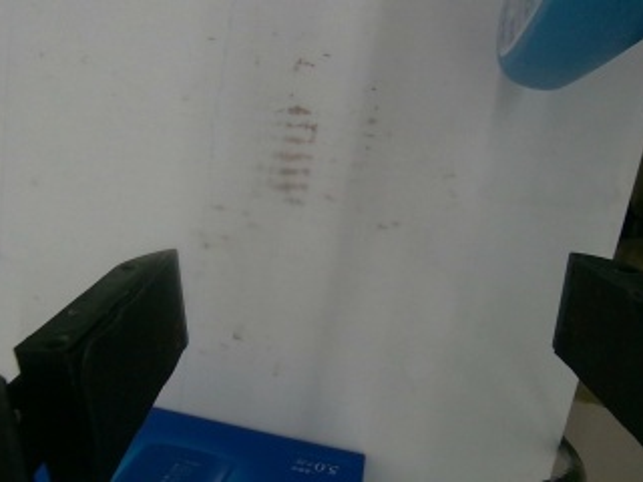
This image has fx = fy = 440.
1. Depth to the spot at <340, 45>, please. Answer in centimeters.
31.3 cm
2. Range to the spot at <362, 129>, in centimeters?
31.7 cm
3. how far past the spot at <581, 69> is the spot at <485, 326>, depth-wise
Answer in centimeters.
11.6 cm
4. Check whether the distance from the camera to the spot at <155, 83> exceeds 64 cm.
no
